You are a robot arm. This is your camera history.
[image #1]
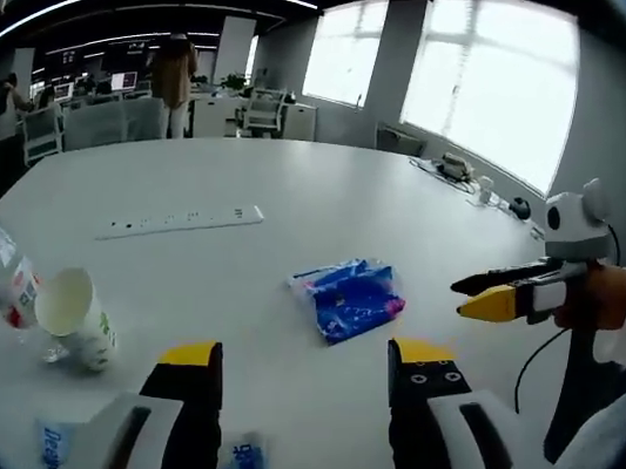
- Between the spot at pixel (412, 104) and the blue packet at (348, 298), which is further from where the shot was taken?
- The spot at pixel (412, 104).
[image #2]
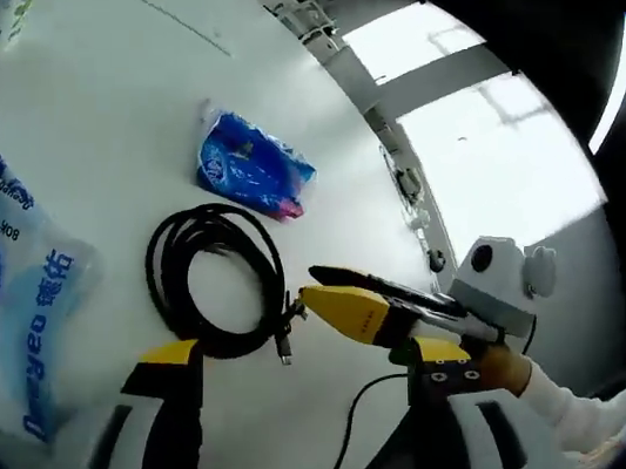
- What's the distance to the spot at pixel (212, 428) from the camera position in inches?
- 4.3 inches.
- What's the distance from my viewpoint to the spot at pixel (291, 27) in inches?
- 87.5 inches.
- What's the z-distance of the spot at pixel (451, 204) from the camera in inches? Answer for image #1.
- 30.5 inches.
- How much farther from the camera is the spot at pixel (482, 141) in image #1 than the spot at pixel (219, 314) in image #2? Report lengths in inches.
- 62.5 inches.
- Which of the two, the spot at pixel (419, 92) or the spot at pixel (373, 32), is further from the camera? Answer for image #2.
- The spot at pixel (373, 32).
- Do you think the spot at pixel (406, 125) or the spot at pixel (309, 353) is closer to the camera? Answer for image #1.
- The spot at pixel (309, 353).
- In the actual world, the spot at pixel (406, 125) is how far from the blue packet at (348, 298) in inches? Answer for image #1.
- 103.5 inches.
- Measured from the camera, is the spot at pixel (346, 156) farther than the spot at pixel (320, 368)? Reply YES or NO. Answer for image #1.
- YES.
